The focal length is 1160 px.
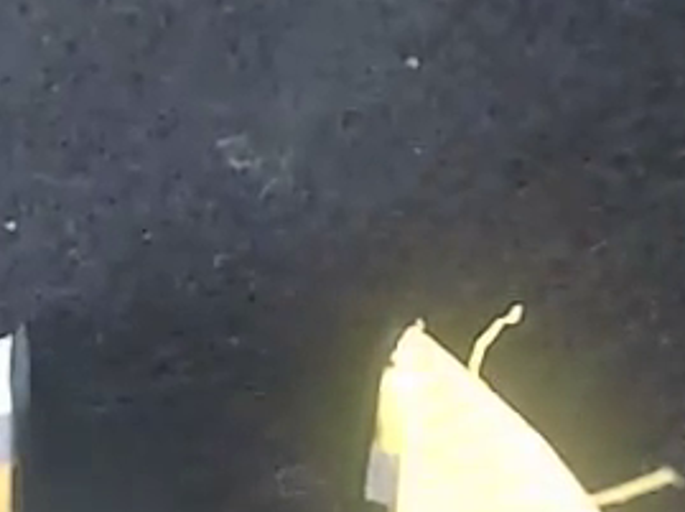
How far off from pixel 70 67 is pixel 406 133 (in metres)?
0.034

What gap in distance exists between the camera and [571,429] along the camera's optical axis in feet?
0.431

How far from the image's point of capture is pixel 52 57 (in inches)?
4.34

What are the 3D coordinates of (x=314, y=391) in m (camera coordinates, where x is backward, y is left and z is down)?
(-0.125, 0.003, 0.014)

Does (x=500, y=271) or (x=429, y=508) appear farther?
(x=500, y=271)

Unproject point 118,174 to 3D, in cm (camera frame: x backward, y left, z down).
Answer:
(-11.5, 2.2, -0.8)

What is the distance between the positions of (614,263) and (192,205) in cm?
4.4

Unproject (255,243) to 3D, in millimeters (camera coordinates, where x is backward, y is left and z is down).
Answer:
(-119, 9, -1)

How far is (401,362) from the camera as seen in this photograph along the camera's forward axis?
0.122m

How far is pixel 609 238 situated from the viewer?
0.414 ft

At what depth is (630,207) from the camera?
4.94 inches

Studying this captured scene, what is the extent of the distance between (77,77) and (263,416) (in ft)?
0.135

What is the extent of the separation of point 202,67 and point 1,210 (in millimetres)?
25

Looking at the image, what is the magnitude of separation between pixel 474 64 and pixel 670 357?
38mm

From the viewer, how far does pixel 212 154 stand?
116 millimetres

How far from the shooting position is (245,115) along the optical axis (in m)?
0.116

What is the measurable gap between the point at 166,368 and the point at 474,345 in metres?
0.033

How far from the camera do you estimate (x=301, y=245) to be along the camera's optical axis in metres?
0.120

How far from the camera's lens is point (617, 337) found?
0.424ft
